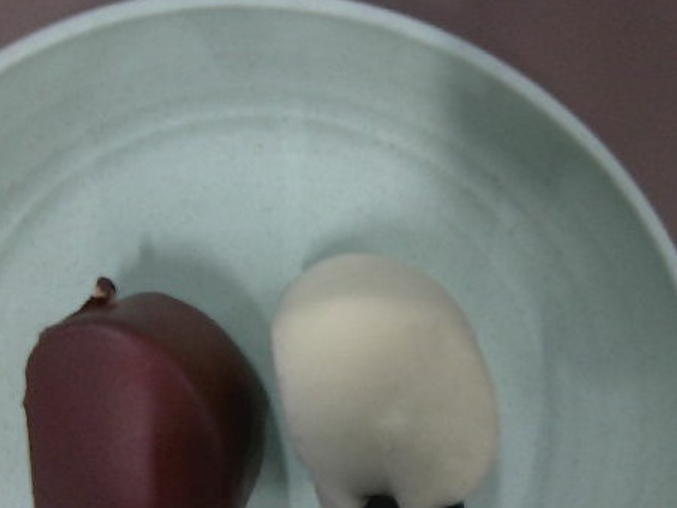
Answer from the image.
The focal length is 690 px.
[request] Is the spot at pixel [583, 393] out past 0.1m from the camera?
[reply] yes
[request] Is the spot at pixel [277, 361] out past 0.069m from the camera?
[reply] yes
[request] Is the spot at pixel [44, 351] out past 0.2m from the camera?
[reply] no
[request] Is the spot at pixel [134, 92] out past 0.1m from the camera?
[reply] yes
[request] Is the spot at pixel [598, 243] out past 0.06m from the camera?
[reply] yes
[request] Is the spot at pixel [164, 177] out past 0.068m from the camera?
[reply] yes
